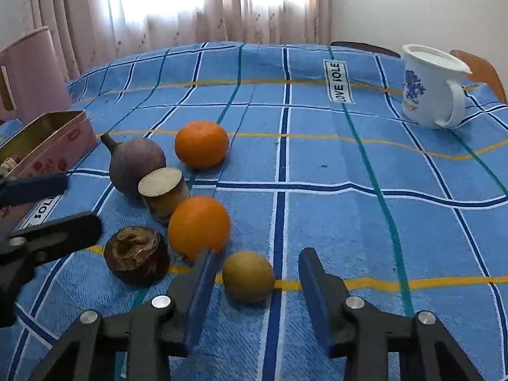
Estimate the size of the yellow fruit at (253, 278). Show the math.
Real span ≈ 2.7 cm
Endpoints: (221, 278), (275, 278)
Span in the image = 275 - 221 = 54 px
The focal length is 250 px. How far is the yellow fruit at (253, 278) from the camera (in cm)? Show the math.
Depth = focal length · real span / span in the image = 250 · 2.7 / 54 = 12.5 cm
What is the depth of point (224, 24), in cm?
123.5
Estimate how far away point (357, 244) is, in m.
0.143
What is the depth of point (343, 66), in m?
0.342
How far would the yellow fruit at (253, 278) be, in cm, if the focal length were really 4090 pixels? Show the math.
Depth = focal length · real span / span in the image = 4090 · 2.7 / 54 = 204.5 cm
